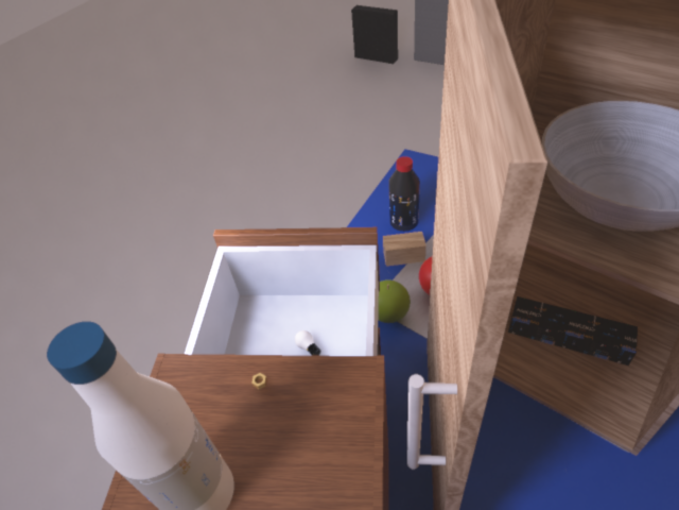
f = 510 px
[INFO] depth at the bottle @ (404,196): 95.3cm
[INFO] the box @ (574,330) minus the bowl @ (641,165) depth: 16.1cm
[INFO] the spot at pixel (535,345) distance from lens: 80.5cm
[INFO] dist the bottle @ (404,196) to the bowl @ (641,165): 41.8cm
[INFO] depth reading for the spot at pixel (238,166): 272.5cm
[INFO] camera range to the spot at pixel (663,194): 58.3cm
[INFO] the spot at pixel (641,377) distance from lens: 75.2cm
